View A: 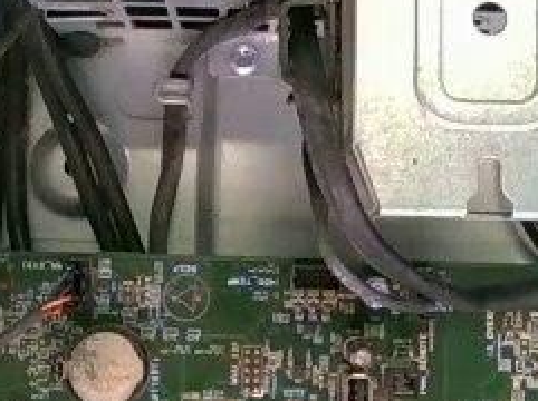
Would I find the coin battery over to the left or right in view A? Left
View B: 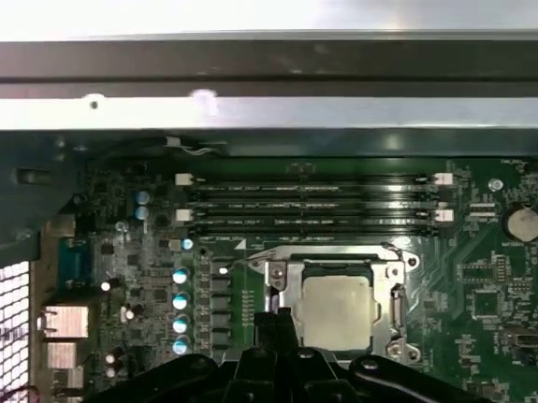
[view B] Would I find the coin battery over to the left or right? Right
